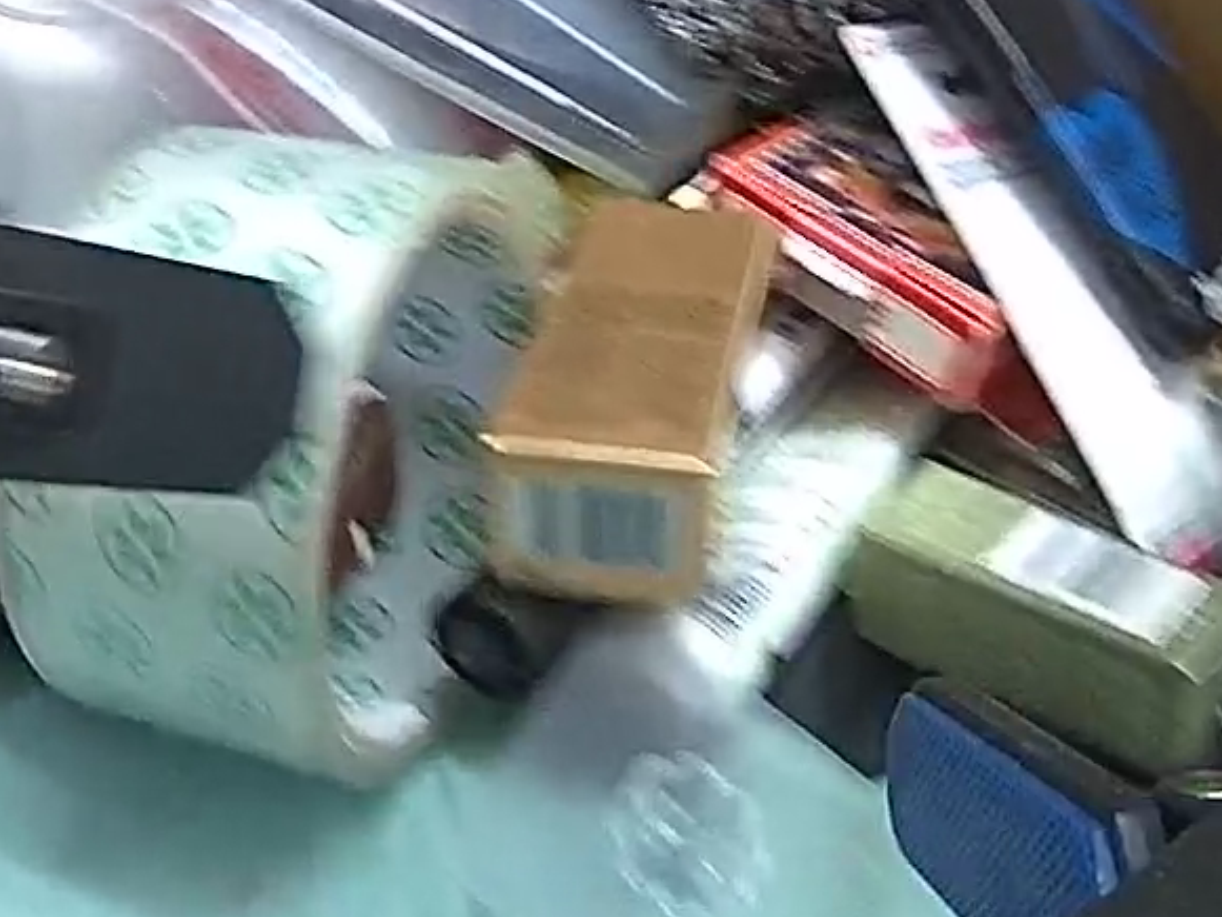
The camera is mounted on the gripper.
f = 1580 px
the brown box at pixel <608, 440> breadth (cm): 3.2
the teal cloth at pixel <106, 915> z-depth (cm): 20.5
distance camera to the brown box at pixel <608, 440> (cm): 20.9
